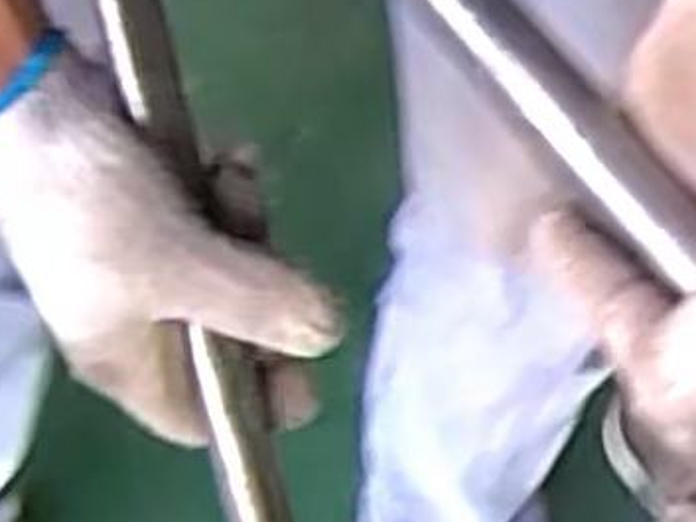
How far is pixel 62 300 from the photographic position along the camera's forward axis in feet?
1.560

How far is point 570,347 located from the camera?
818mm

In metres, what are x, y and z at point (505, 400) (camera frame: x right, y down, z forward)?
(0.087, 0.078, 0.840)

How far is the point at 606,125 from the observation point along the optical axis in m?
0.431

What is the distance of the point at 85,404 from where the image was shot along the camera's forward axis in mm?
1161

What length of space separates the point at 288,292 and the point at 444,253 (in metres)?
0.338

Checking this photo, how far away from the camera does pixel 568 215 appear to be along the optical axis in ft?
1.385

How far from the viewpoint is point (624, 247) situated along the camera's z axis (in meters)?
0.414

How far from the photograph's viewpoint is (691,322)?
0.387m

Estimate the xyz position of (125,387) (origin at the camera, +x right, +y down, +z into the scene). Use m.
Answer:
(-0.074, 0.042, 0.490)

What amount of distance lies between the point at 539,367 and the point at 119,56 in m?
0.407

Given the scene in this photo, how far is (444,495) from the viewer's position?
3.042 ft

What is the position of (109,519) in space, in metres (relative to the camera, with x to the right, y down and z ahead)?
(-0.182, 0.196, 1.130)

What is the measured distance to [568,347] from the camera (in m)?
0.818
